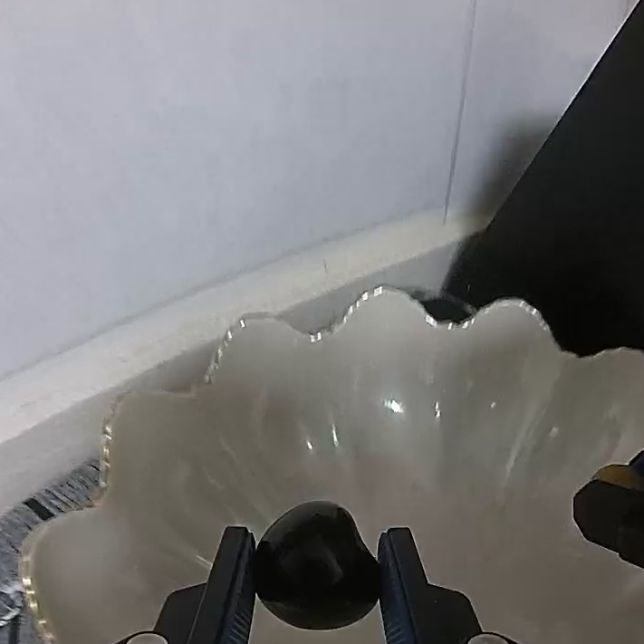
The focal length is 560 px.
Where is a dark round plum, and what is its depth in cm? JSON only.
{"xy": [317, 567], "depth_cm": 11.5}
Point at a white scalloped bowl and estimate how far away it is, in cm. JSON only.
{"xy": [413, 384], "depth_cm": 24.8}
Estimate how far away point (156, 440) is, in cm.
20.1
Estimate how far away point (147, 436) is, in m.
0.199
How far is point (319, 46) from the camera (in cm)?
20.8
